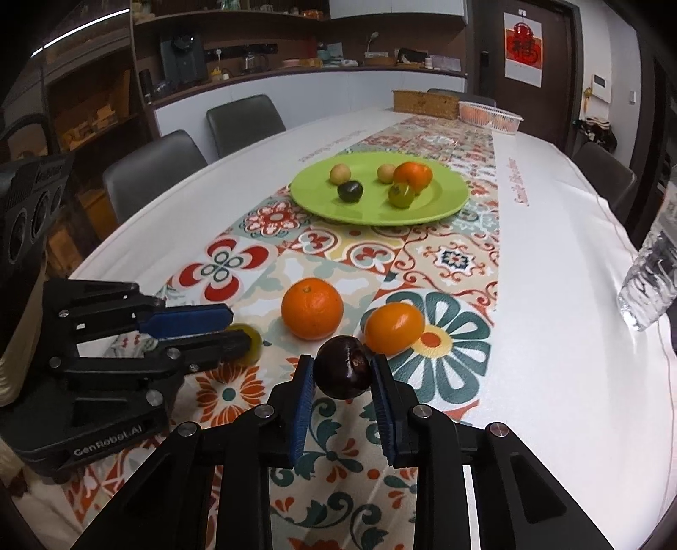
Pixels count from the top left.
Question: Give the depth of the spot at pixel (312, 109) relative to the camera.
Answer: about 52.2 inches

Question: Give the depth of the spot at pixel (498, 271) relative to the camera.
Answer: about 7.9 inches

Question: Give the depth of the spot at pixel (144, 149) relative to the camera.
Answer: about 23.1 inches

